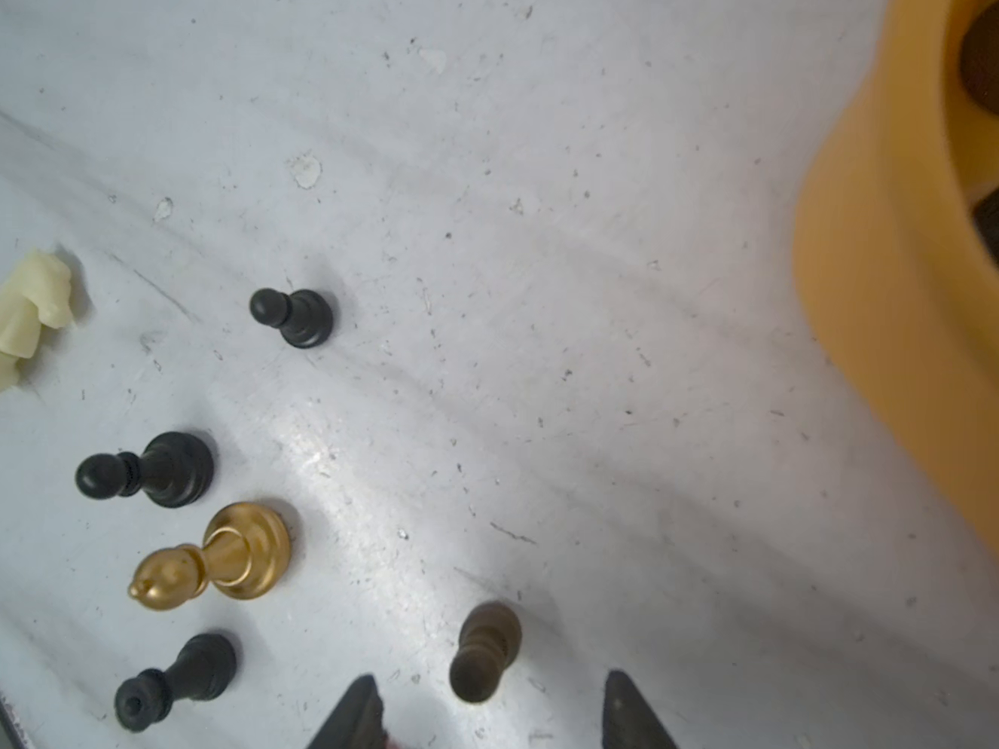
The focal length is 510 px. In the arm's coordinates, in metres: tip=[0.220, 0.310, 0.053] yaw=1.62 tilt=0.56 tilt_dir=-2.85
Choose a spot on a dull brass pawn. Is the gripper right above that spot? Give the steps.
Dull brass pawn: pixel (482, 654)
Going straight down, the gripper lands at: (501, 664)
Error right in the picture ~ -0.004 m
Error up in the picture ~ 0.002 m
Picture right, in the arm's axes = (cos(yaw), sin(yaw)) = (cos(1.62), sin(1.62)) = (-0.049, 0.999)
Picture up, in the arm's axes = (-sin(yaw), cos(yaw)) = (-0.999, -0.049)
Move = error right * picture right + error up * picture up = -0.004 * (-0.049, 0.999) + 0.002 * (-0.999, -0.049) = (-0.002, -0.004) m
Goal = tip + move = (0.220, 0.310) + (-0.002, -0.004) = (0.218, 0.306) m
Length of the move = sqrt((-0.002)**2 + (-0.004)**2) = 0.004 m
Lined up (within 0.02 m)? 0.004 < 0.02, so yes
